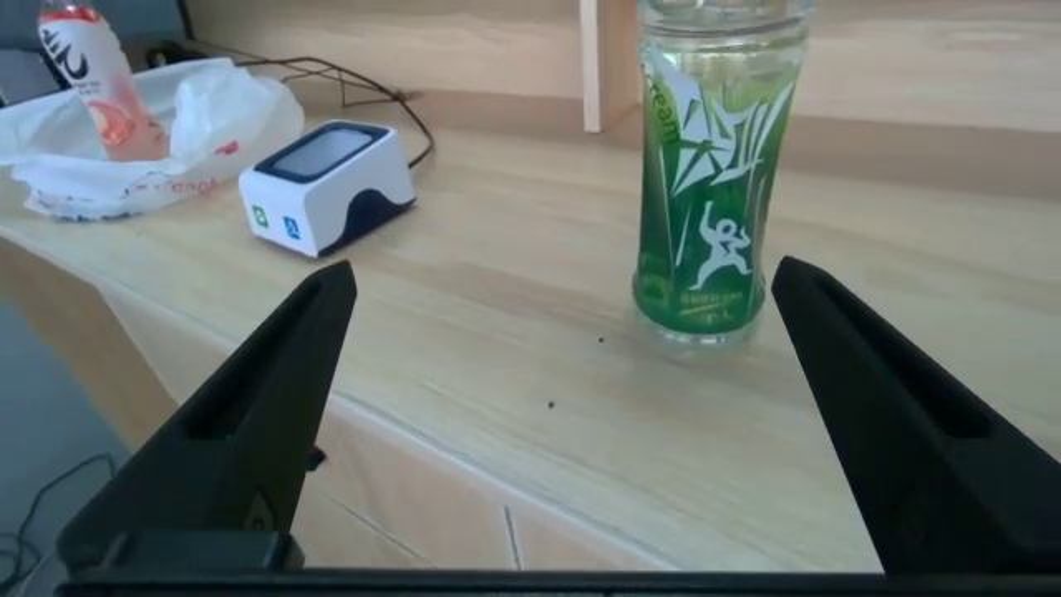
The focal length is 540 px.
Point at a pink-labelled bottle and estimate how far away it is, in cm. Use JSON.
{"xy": [82, 58], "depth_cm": 56.2}
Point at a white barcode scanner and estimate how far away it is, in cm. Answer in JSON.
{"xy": [324, 179], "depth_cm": 39.1}
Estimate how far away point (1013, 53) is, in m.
0.415
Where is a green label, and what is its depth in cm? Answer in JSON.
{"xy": [717, 168], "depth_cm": 22.3}
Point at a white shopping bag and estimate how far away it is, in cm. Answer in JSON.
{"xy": [232, 130], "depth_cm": 54.4}
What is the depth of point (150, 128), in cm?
62.3
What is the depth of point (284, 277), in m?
0.397
